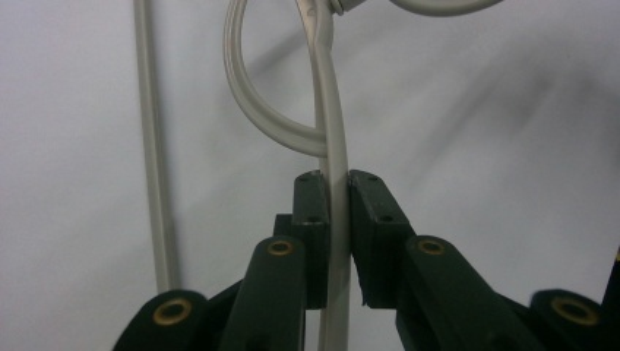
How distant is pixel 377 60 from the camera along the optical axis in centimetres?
21.2

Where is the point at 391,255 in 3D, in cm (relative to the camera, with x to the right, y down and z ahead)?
(1.9, 1.9, 7.3)

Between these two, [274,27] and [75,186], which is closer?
[75,186]

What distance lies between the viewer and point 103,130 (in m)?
0.16

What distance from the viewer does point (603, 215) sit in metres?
0.19

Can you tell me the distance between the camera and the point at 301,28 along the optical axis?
0.21 meters

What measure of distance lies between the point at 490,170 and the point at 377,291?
152 millimetres

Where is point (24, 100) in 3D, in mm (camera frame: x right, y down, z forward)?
(-141, -37, 156)

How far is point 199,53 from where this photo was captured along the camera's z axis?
0.616ft

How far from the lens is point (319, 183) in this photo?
3.63 inches

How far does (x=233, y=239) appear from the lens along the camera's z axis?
147 mm

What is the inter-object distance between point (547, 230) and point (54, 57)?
0.951ft

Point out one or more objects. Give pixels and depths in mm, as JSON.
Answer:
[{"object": "thin bar", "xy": [331, 138], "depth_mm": 92}]

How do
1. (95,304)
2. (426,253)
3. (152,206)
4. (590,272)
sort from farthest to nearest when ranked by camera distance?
(590,272) > (152,206) > (95,304) > (426,253)

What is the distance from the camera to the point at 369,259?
0.244 ft

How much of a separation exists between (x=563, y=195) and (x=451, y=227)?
0.08m

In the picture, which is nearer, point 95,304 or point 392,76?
point 95,304

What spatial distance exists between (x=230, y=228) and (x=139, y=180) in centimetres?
4.9
